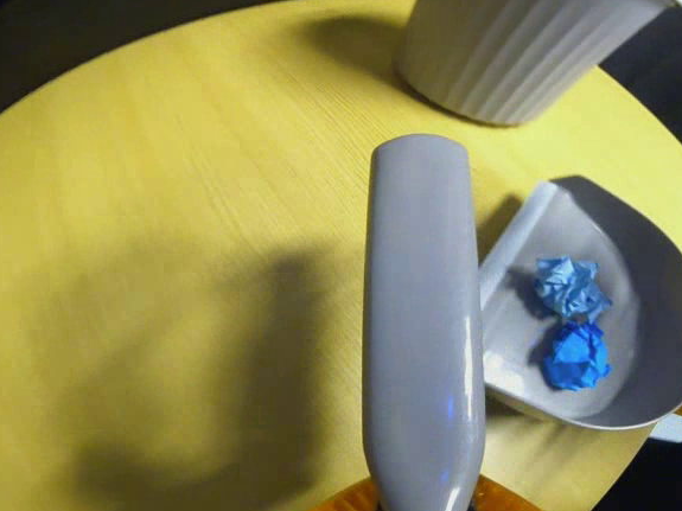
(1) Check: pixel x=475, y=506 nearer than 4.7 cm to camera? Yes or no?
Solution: no
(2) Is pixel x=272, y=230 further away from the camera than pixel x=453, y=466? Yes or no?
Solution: yes
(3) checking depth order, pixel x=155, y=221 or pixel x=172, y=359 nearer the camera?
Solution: pixel x=172, y=359
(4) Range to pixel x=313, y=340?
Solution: around 22.6 cm
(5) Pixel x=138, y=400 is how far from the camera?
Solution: around 19.8 cm
